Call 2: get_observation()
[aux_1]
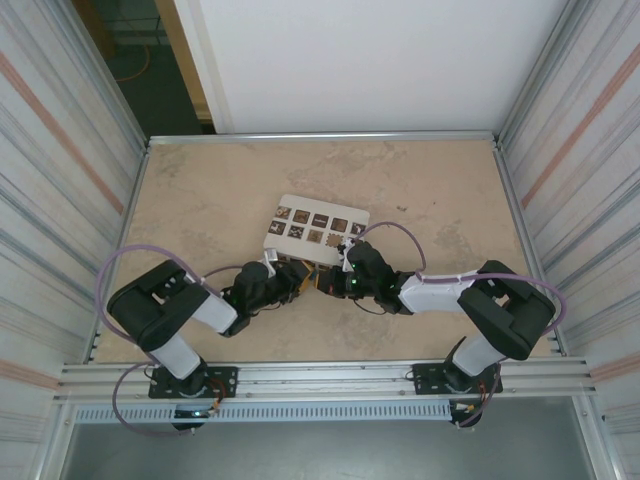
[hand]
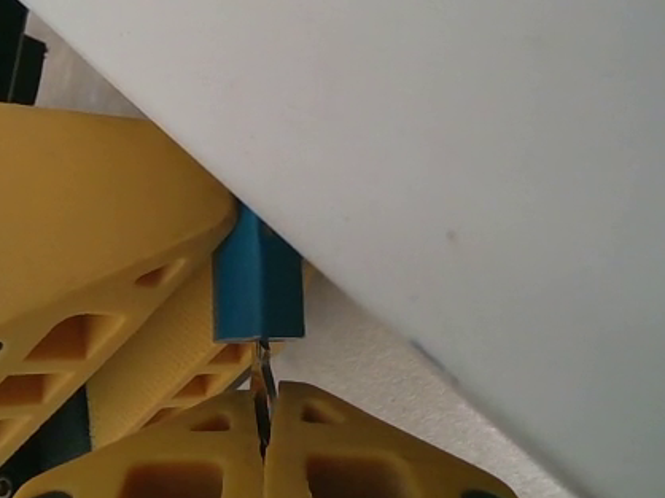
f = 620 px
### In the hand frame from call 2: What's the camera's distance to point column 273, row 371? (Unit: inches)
7.1 inches

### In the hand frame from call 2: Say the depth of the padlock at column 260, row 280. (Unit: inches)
3.6 inches

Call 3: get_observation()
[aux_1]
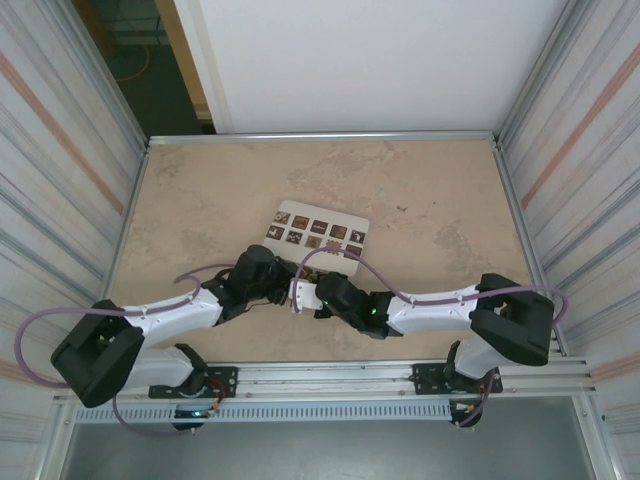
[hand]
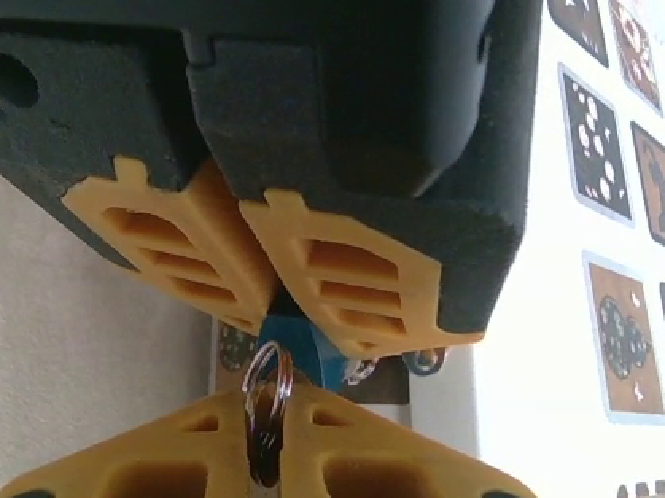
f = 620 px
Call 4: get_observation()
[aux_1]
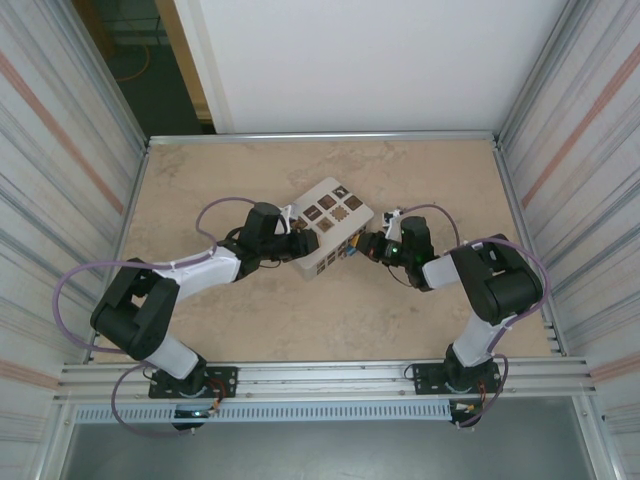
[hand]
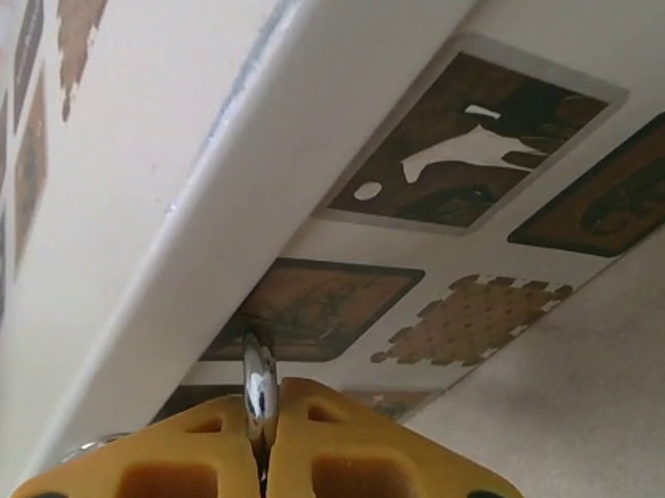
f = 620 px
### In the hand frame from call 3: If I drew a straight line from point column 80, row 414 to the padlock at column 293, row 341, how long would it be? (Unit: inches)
3.4 inches

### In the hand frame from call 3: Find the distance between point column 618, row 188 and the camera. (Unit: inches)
7.5 inches

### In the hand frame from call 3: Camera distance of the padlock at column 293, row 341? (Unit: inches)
3.8 inches

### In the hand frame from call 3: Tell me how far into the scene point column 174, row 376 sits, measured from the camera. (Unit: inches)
6.9 inches

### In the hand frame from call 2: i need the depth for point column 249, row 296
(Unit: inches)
3.6 inches

